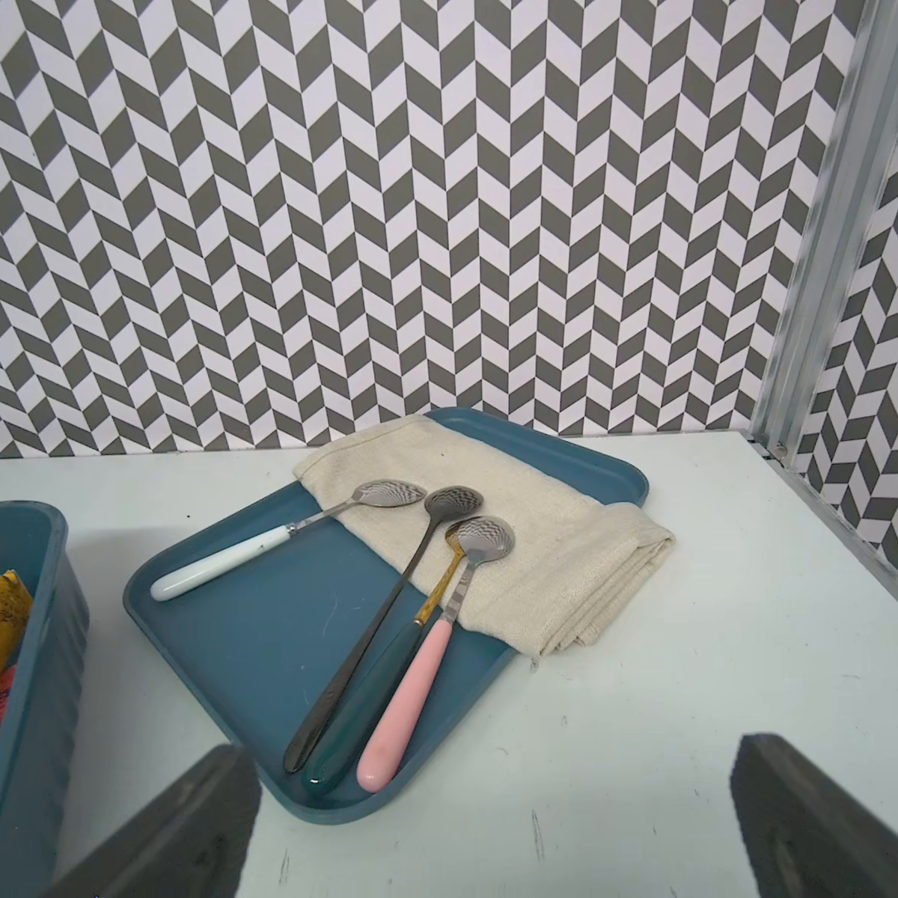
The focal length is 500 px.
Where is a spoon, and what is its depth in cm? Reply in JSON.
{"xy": [383, 494], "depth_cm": 38.7}
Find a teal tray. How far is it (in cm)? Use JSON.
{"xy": [258, 634], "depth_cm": 29.2}
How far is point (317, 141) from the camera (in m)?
0.395
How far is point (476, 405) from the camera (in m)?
0.496
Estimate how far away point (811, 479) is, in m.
0.484
